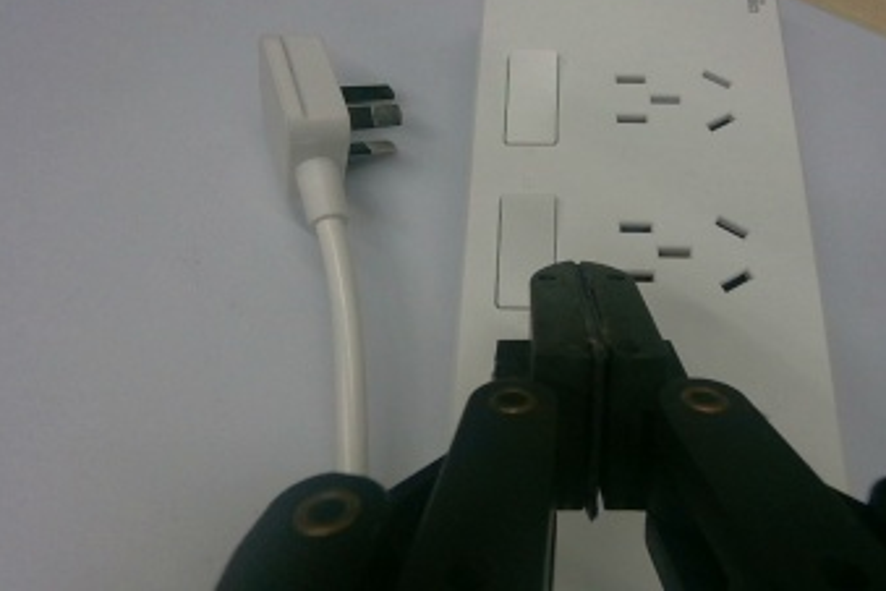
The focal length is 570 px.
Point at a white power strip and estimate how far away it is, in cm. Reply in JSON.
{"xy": [759, 160], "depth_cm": 14.3}
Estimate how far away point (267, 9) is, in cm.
19.9
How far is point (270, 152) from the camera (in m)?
0.178
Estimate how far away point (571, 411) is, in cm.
6.6
